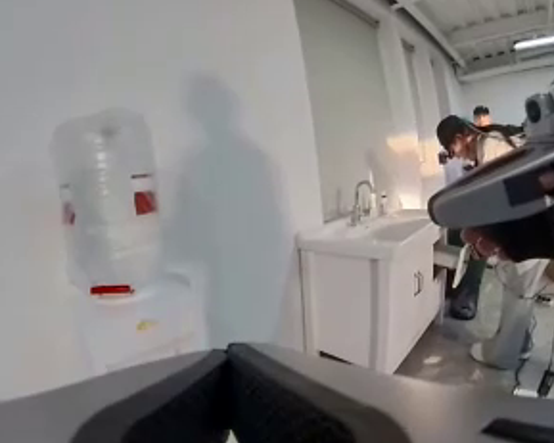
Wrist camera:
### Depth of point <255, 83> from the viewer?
Roughly 126.7 cm

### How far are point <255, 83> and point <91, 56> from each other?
Roughly 74.0 cm

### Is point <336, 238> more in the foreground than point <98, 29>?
No

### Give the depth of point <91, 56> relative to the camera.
Roughly 73.9 cm

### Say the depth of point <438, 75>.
Roughly 383.7 cm

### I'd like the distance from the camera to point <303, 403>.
Roughly 7.2 cm

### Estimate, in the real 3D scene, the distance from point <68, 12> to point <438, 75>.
Roughly 463.3 cm

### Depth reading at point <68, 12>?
Roughly 66.1 cm

